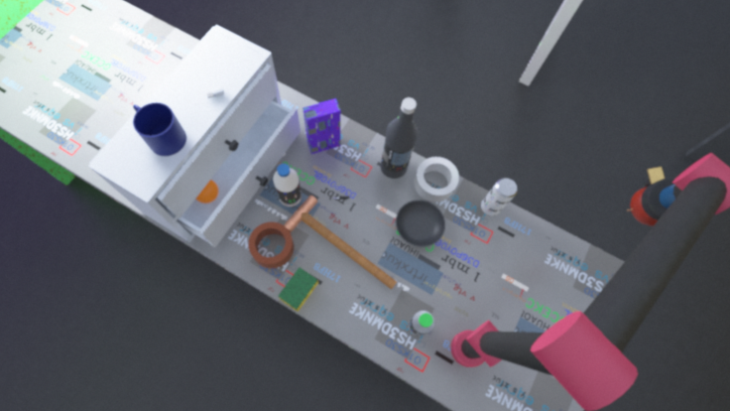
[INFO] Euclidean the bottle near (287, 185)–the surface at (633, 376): 82.2 cm
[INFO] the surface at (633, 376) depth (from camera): 41.6 cm
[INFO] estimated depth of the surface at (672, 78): 224.9 cm
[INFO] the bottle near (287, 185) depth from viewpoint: 108.3 cm
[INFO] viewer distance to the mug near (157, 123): 94.1 cm
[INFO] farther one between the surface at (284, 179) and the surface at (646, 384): the surface at (646, 384)
